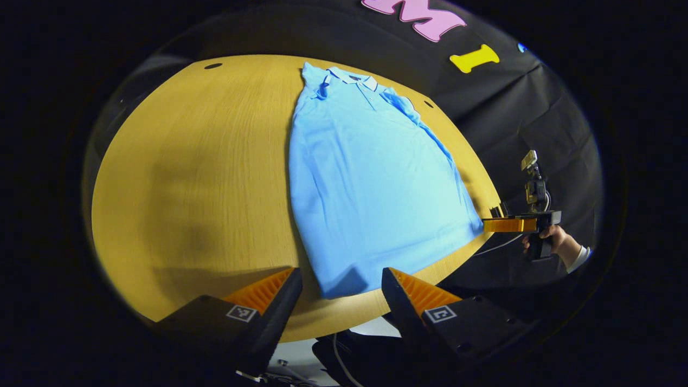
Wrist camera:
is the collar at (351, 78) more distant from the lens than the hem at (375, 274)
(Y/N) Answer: Y
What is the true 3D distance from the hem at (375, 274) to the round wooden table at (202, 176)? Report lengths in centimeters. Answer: 21.6 centimeters
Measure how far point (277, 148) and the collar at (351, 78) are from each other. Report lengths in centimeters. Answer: 41.3 centimeters
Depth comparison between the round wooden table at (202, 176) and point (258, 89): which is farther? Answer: point (258, 89)
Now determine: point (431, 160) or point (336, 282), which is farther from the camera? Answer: point (431, 160)
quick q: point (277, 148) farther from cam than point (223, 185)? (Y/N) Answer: Y
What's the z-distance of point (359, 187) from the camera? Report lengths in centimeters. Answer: 21.2 centimeters
